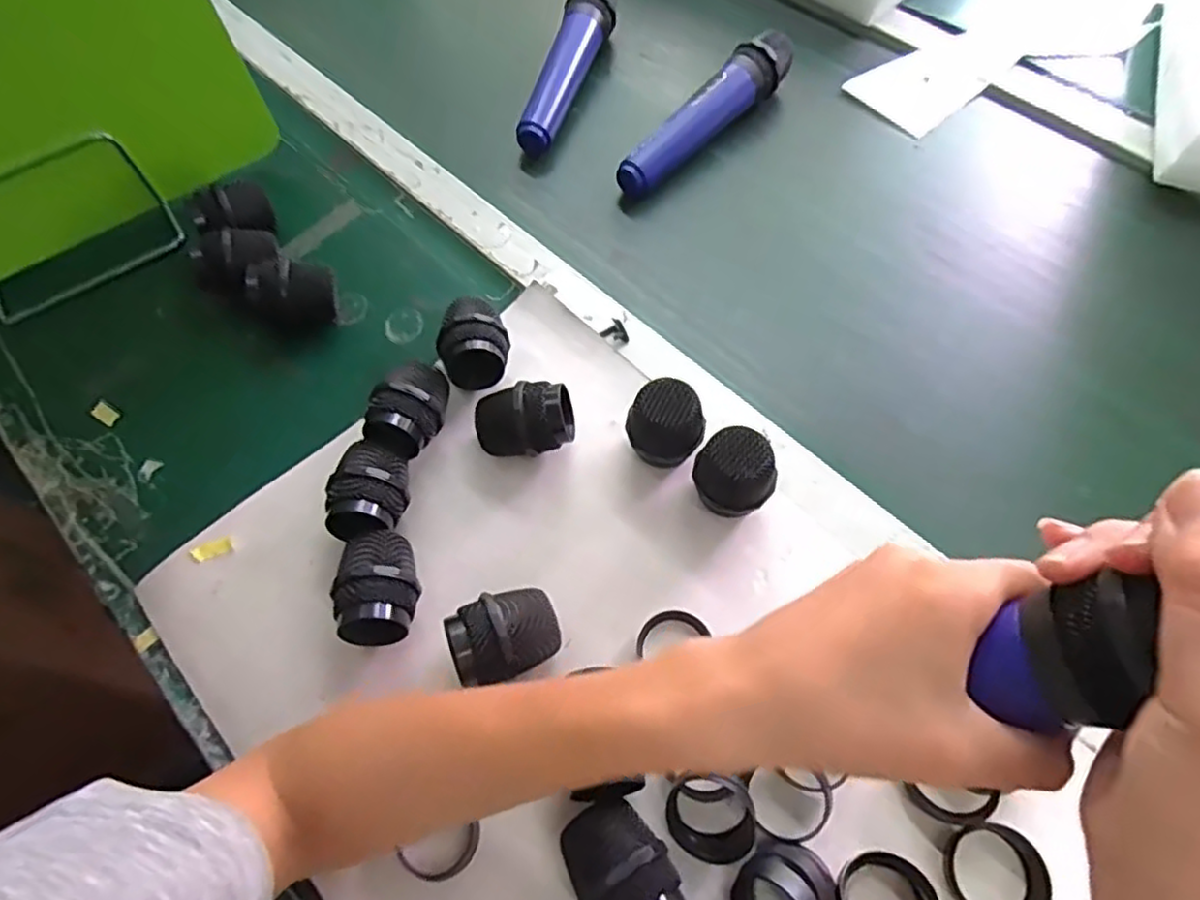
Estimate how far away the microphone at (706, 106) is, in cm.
57.7
